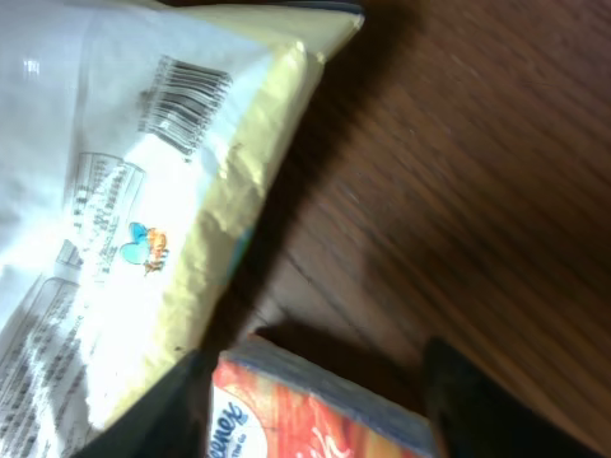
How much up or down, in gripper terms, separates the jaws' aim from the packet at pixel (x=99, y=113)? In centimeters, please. up 5.5
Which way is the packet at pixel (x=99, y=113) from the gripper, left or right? left
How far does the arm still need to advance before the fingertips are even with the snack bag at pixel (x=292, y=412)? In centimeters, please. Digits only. 2.0
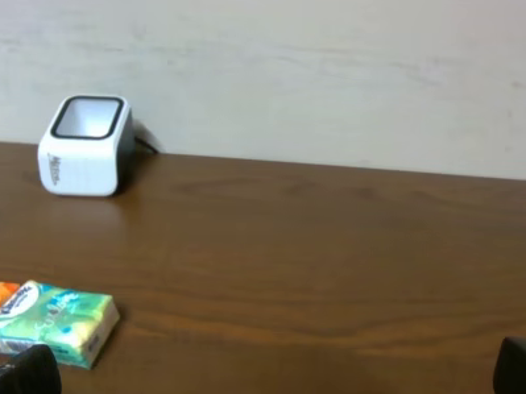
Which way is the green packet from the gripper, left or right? left
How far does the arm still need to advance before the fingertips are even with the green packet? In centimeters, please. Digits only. 16.2
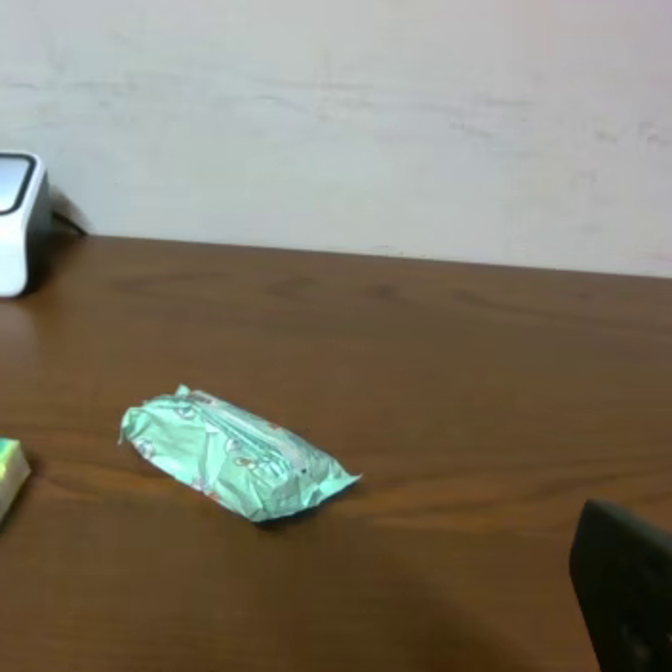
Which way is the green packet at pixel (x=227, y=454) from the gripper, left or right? left
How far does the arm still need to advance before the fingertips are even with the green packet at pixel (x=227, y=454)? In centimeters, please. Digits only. 18.5
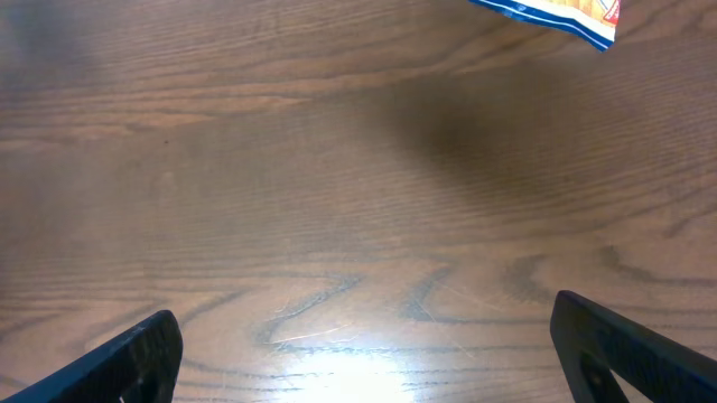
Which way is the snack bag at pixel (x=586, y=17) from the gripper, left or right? right
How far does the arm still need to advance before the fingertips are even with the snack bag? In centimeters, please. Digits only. 28.2
